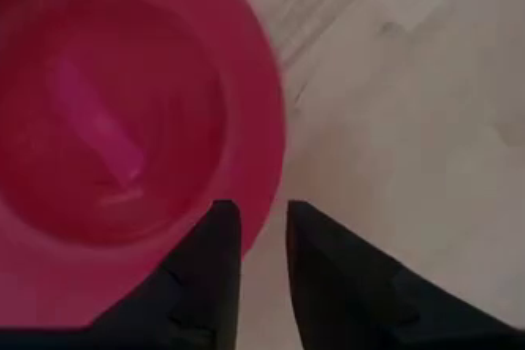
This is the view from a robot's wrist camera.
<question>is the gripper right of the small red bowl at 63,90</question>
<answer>Yes</answer>
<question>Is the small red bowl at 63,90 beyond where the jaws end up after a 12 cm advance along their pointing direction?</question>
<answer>No</answer>
